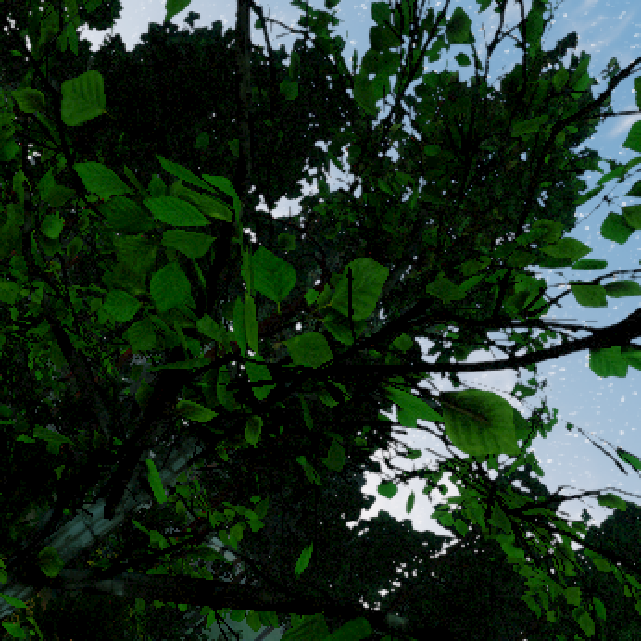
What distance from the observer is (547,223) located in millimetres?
4382

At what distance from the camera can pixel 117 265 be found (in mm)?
4266

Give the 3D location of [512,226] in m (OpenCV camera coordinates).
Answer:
(11.93, -6.06, 41.39)

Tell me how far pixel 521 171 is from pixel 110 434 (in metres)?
42.3

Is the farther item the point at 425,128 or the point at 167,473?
the point at 425,128

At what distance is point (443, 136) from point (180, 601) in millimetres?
39547

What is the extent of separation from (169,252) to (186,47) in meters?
33.3

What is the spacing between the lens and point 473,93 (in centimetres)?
4604

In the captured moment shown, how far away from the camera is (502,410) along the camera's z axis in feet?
6.34

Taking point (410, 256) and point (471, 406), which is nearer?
point (471, 406)

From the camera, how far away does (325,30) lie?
847cm

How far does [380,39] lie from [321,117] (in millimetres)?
43952

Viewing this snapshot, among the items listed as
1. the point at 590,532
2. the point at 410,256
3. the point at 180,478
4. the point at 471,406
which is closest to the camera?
the point at 471,406

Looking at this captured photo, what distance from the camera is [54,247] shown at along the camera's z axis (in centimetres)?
491

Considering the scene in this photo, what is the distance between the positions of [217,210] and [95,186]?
2.70ft

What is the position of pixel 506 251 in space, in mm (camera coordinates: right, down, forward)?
(1236, -481, 4415)

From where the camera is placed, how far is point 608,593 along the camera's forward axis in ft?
168

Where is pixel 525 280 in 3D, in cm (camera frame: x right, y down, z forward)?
(144, -29, 470)

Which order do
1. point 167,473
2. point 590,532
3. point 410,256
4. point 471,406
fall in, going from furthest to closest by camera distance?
point 590,532, point 410,256, point 167,473, point 471,406

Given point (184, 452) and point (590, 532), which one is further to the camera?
point (590, 532)

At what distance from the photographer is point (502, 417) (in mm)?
1919

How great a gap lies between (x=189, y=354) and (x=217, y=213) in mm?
1714

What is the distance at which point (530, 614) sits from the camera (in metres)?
57.0
